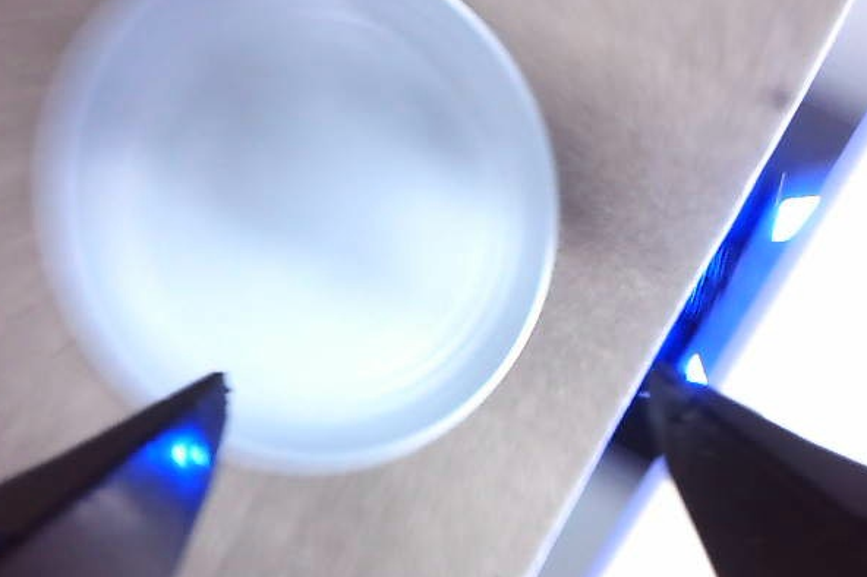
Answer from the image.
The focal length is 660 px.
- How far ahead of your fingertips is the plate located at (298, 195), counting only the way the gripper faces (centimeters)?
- The plate located at (298, 195): 14.8 cm.
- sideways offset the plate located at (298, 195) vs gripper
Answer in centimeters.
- Should be 5.8 cm to the left.
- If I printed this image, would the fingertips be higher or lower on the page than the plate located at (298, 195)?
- The fingertips are lower in the image.
